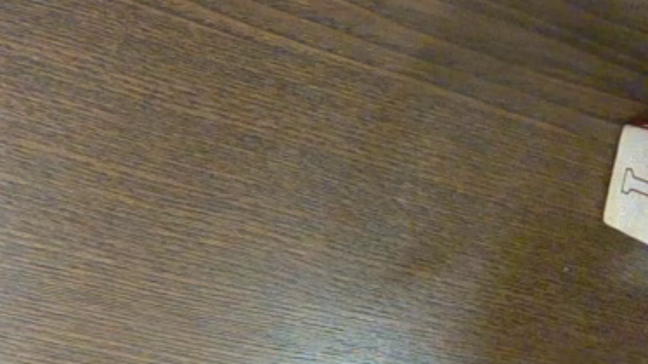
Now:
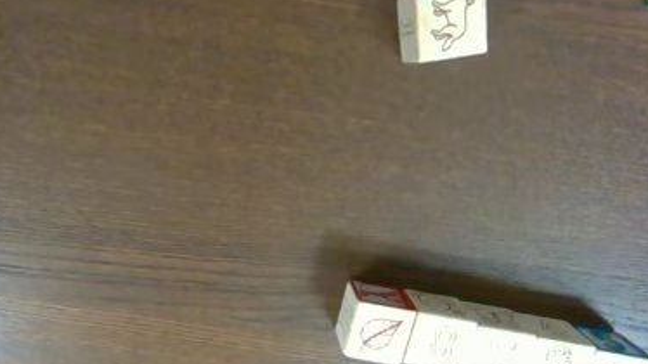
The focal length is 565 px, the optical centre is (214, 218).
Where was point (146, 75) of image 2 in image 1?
[194, 186]
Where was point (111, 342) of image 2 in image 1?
out of view
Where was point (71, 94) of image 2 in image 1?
[60, 199]
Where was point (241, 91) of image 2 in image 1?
[346, 230]
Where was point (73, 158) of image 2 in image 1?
[51, 298]
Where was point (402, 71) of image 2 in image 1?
[597, 233]
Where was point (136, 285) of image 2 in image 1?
out of view
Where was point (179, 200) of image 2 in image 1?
out of view
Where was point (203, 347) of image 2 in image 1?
out of view
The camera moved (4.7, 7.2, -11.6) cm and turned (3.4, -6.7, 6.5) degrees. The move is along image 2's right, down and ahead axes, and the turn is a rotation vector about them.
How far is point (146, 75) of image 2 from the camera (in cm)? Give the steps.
In image 1: (194, 186)
Lens distortion: small
With the camera's turn undone = (194, 186) rotated by (-3.4, 6.7, -6.5) degrees = (258, 218)
Disparity in y = 218 - 75 = 143 px
Pixels from centre = 218 - 218 = 0 px
Depth = (focal length * move down - pixels from centre * move ahead) / disparity = (565 * 7.2 - 0 * (-11.6)) / 143 = (4068 - 0) / 143 = 4068 / 143 = 28.4 cm
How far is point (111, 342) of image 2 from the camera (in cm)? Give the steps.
In image 1: out of view, so can't triangulate
Depth ≈ 32.4 cm
